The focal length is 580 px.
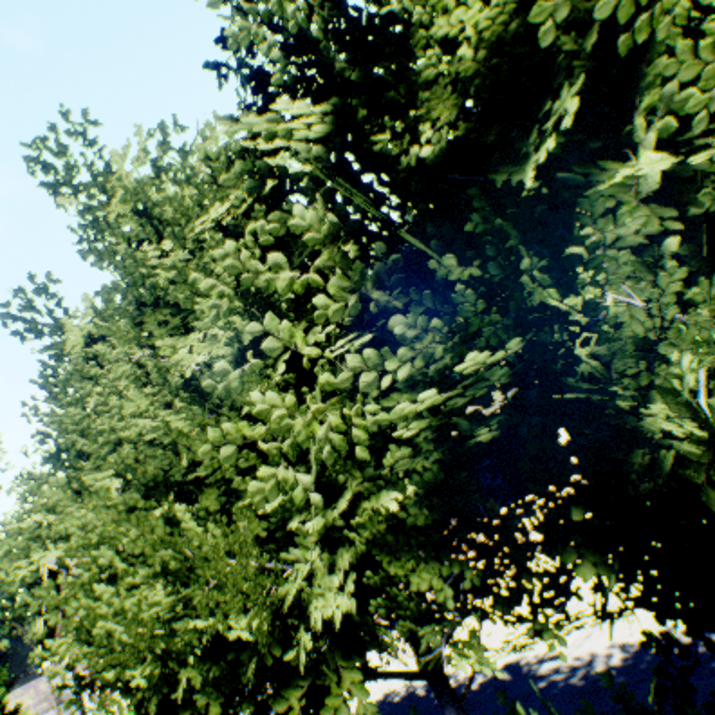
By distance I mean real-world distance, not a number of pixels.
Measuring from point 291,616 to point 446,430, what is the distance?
7.87 ft

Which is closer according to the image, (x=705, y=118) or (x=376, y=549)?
(x=705, y=118)

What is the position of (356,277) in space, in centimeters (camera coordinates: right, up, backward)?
(-1, 29, -209)

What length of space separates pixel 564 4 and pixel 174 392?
3339 mm

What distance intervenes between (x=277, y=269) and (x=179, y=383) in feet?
7.27

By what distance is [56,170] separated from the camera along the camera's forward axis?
16.4 feet

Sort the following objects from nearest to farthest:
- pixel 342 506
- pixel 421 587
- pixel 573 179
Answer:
pixel 573 179 < pixel 421 587 < pixel 342 506

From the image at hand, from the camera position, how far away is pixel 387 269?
6.82ft

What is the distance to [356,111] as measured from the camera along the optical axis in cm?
279

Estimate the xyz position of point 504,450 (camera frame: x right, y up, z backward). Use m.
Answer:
(5.29, -3.39, -22.08)

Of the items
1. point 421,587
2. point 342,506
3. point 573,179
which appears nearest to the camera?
point 573,179

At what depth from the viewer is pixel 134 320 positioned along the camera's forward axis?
17.0 feet

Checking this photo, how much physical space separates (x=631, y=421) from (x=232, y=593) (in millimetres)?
2631

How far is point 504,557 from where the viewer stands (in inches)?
100

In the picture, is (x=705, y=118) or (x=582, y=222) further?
(x=705, y=118)

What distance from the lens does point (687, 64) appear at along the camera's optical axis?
5.08ft

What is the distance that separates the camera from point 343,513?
387 cm

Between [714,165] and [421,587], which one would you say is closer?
[714,165]

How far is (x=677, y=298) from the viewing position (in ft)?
6.97

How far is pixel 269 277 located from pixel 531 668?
10.3 meters

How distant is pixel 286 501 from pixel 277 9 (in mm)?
2832

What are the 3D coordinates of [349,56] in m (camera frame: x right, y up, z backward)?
(-0.05, 1.50, -2.83)

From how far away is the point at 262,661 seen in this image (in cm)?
398
